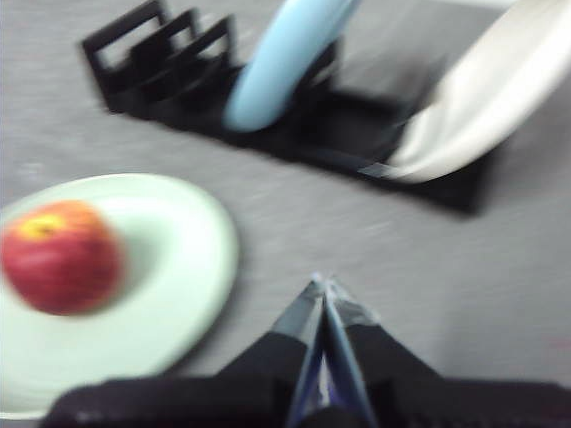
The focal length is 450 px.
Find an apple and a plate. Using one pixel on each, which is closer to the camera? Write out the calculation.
Apple: at (59, 256), depth: about 26.8 cm
Plate: at (172, 264), depth: about 34.3 cm
Compare the depths: 26.8 < 34.3
Closer to the camera: apple
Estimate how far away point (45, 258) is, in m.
0.266
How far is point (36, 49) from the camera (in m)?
0.578
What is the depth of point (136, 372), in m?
0.278
